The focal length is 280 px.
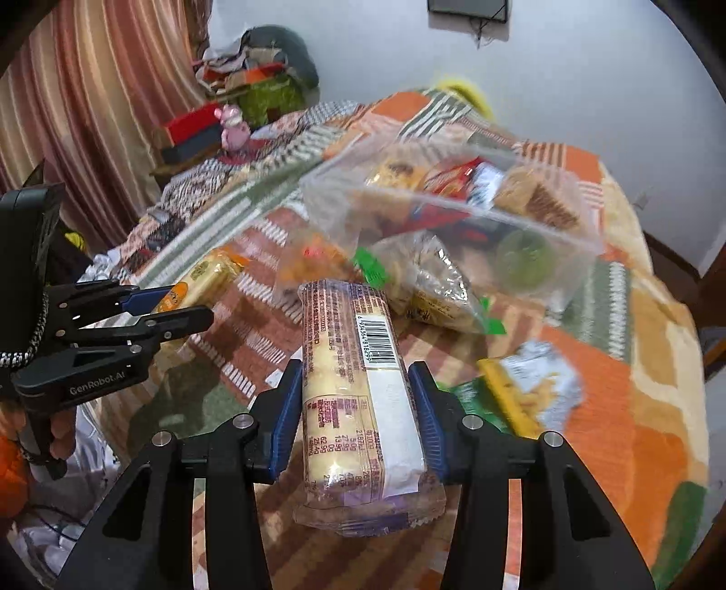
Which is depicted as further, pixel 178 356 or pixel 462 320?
pixel 178 356

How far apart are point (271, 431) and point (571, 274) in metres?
0.215

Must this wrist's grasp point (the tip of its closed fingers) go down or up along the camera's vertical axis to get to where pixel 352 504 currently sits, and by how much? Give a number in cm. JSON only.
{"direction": "down", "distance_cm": 3.0}

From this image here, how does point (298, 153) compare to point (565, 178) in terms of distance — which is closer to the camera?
point (565, 178)

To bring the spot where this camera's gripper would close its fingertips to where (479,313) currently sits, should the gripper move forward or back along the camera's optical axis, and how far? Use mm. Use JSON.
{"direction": "forward", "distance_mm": 27}

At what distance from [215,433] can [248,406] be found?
0.338 feet

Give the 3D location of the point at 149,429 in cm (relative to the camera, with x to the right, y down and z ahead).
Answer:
(-15.8, 9.8, 15.6)

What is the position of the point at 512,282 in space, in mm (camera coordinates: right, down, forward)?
(126, -16, 199)

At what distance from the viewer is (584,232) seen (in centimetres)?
16.6

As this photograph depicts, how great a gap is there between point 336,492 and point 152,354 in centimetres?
11.6

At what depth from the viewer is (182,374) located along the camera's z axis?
7.63 inches

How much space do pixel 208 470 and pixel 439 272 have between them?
15.3 centimetres

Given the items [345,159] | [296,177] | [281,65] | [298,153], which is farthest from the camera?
[281,65]

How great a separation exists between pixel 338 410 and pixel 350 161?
0.828 ft

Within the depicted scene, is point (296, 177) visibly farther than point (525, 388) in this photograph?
Yes

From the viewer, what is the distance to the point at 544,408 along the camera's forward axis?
10.8 cm

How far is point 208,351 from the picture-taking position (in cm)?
21.1

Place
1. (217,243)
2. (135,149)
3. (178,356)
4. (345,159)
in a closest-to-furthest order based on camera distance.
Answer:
(178,356), (345,159), (217,243), (135,149)

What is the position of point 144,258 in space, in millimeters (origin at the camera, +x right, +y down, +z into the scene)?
(-576, -119, 606)

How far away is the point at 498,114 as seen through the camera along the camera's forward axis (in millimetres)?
1110

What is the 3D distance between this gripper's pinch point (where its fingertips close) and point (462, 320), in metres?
0.075

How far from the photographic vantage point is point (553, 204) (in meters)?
0.166

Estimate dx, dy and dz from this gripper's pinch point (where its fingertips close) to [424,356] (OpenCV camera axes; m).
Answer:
(0.044, -0.001, 0.047)

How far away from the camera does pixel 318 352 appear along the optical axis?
11.3 centimetres

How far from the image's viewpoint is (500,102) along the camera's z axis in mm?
1052

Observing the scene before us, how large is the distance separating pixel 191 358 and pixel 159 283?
0.140 meters

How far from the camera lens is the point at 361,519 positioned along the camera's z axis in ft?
0.242
